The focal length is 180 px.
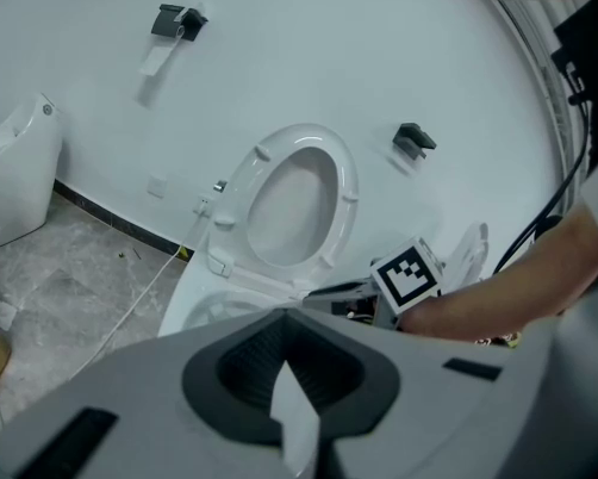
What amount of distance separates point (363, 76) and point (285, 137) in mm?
563

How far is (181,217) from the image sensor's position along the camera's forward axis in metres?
0.757

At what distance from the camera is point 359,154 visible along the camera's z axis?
72.8 cm

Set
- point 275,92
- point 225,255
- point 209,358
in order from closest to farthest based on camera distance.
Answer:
1. point 209,358
2. point 225,255
3. point 275,92

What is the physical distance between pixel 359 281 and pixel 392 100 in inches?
32.43

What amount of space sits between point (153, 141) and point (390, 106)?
106.8 cm

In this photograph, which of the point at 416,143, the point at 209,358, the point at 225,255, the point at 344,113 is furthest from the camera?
the point at 416,143

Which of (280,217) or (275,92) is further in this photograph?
(275,92)

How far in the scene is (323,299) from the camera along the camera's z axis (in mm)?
257

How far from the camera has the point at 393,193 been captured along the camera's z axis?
2.764 feet

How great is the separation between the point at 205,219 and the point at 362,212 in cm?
76.7

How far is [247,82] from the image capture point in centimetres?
52.9

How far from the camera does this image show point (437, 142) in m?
0.734

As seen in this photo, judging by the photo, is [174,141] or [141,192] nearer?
[174,141]

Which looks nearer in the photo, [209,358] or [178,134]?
[209,358]

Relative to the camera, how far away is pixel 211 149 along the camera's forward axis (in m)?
0.636

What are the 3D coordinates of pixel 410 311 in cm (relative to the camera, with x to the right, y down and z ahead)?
(13.2, 8.7, 19.2)

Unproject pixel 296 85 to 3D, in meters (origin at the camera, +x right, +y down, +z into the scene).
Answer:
(-0.003, -0.602, 0.558)

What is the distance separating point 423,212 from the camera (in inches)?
36.28

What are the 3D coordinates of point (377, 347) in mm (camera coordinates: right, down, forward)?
(33, 46, 69)

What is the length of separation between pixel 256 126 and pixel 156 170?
500mm

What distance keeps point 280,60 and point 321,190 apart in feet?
1.866

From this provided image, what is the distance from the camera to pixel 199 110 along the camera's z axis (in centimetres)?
55.1
